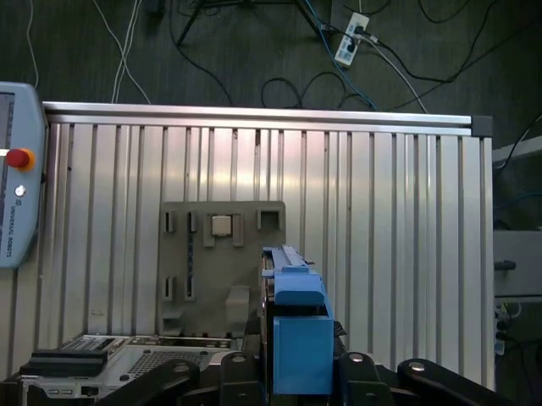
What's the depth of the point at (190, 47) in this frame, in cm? 145 centimeters
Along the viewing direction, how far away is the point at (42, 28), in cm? 145 centimeters
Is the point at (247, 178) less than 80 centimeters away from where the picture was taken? Yes
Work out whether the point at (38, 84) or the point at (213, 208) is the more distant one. The point at (38, 84)
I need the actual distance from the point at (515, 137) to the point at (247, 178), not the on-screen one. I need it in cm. 145 centimeters
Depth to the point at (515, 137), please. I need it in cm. 146 centimeters
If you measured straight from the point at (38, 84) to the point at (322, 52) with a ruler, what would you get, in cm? 124 centimeters
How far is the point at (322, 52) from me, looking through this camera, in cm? 146 centimeters
